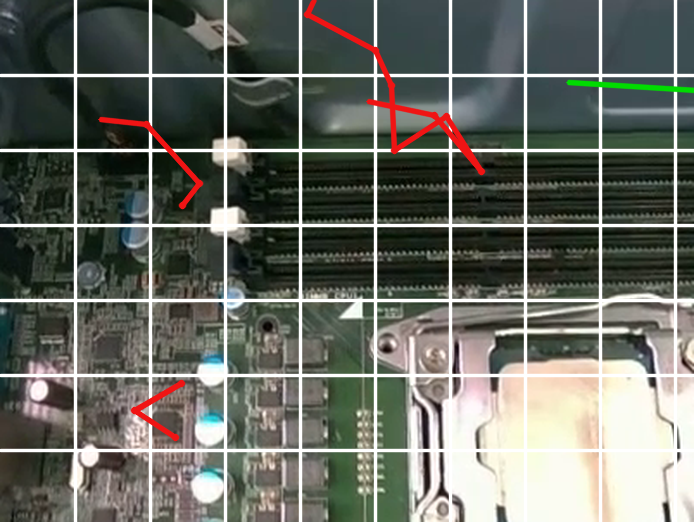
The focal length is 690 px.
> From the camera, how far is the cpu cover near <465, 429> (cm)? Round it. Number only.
17
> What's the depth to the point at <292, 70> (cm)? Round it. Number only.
18
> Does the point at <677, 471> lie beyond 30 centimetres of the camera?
no
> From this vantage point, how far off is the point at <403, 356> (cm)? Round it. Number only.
18
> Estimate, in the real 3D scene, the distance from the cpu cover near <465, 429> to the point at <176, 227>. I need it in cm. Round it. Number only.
10
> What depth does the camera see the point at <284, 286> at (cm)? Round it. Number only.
19
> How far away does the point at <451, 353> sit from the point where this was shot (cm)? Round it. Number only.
17
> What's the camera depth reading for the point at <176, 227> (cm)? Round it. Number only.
20
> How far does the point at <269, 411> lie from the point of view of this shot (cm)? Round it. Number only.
18
